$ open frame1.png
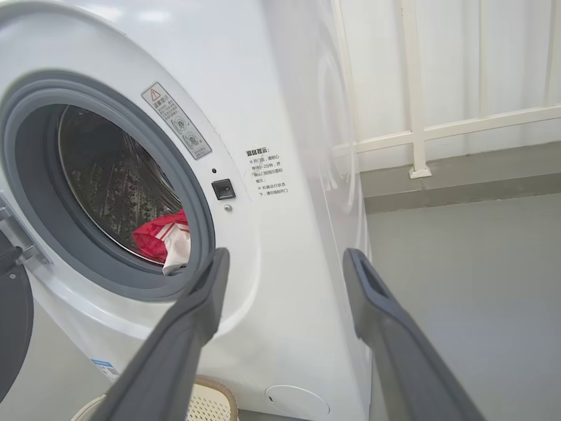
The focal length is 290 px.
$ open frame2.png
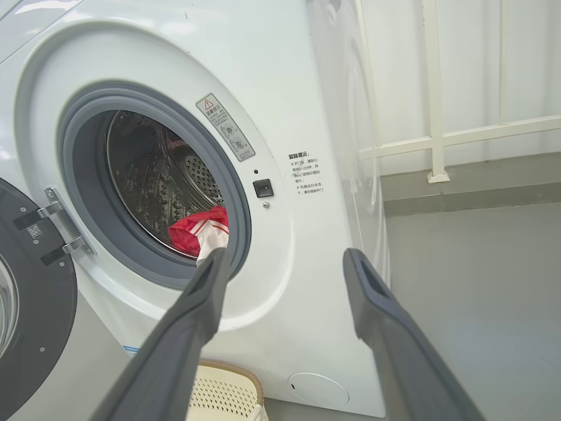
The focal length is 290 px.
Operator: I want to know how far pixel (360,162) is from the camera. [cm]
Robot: 41.0 centimeters
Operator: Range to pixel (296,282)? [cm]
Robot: 36.5 centimeters
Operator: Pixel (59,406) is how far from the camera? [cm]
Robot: 69.3 centimeters
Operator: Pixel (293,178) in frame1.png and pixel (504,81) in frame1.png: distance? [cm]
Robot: 91.4 centimeters
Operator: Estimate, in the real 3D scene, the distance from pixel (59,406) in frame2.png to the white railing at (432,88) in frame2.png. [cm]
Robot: 134.8 centimeters
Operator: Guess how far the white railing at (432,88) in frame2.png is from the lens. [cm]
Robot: 86.9 centimeters
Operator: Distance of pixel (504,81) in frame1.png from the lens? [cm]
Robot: 81.3 centimeters
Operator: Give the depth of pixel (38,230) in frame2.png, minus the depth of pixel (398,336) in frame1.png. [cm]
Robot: 37.8 centimeters
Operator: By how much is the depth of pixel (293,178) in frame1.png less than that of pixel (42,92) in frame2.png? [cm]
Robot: 11.9 centimeters
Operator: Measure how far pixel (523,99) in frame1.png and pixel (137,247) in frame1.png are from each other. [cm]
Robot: 109.7 centimeters
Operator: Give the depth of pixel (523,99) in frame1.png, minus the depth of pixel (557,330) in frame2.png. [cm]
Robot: 30.3 centimeters
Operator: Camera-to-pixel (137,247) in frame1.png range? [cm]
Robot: 54.3 centimeters
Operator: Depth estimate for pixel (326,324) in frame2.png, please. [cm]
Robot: 38.2 centimeters
